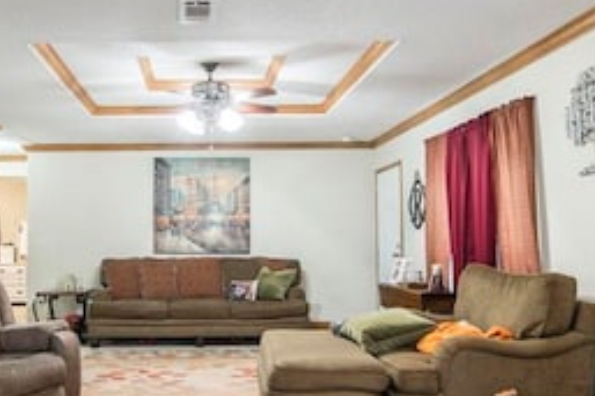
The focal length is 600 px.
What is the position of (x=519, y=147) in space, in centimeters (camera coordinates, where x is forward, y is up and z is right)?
(428, 31, 139)

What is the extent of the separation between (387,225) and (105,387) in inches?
155

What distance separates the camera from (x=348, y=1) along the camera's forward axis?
132 inches

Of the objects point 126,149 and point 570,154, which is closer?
point 570,154

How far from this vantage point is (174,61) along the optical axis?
455 centimetres

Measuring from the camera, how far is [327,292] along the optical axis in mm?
7650

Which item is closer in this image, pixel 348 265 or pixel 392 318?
pixel 392 318

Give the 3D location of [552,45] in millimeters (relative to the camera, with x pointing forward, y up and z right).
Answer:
(4064, 902, 1480)

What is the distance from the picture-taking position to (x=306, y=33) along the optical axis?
3839 mm

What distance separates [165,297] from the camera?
6764 millimetres

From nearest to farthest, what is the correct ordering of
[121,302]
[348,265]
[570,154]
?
[570,154] < [121,302] < [348,265]

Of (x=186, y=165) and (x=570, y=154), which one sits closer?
(x=570, y=154)

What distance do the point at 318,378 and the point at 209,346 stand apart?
143 inches

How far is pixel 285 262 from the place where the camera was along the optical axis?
730 centimetres

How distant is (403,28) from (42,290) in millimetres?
5457

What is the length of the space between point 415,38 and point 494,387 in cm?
213

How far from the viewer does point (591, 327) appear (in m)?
3.50

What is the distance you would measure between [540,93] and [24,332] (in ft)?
11.9

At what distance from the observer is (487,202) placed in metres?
4.73

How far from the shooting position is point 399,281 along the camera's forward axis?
632 cm

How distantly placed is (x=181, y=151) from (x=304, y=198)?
1.64 m

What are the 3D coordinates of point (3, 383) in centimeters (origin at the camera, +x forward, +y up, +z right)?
(296, -100, -159)

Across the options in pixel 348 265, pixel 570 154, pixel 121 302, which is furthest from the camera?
pixel 348 265
